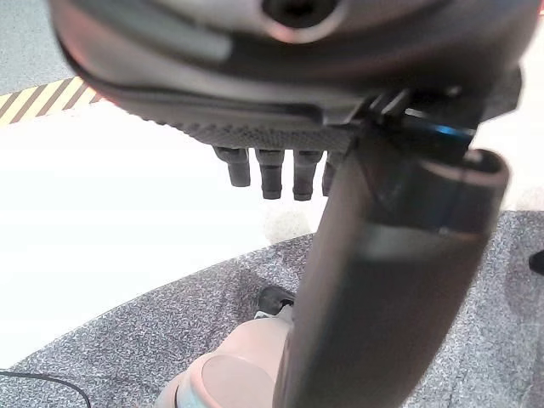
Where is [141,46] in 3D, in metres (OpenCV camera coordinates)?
(-0.034, -0.040, 0.061)

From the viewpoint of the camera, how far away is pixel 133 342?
0.49 metres

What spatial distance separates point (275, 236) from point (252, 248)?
0.05 m

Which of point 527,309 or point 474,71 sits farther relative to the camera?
point 527,309

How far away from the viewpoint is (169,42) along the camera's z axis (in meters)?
0.06

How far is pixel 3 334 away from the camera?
487 mm

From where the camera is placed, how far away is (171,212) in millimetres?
537

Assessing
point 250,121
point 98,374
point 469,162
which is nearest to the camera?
point 469,162

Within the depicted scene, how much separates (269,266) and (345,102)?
48.0 cm

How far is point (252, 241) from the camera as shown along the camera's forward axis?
0.53m

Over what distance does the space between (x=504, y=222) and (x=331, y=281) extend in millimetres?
671

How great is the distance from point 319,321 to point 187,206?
511mm

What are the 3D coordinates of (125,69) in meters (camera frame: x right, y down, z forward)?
(-0.041, -0.038, 0.067)

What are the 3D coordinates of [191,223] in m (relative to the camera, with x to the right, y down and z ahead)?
(-0.190, 0.017, 0.533)

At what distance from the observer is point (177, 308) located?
0.50 meters

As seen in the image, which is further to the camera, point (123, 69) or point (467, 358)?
point (467, 358)

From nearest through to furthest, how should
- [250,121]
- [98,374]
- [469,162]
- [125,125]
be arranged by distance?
[469,162], [250,121], [98,374], [125,125]

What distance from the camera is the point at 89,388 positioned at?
1.555 ft

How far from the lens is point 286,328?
291 mm

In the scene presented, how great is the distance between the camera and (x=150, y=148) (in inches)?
22.08

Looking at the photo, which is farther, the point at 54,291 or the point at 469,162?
the point at 54,291

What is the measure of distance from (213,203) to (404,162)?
1.695 ft

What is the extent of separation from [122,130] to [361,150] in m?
0.65
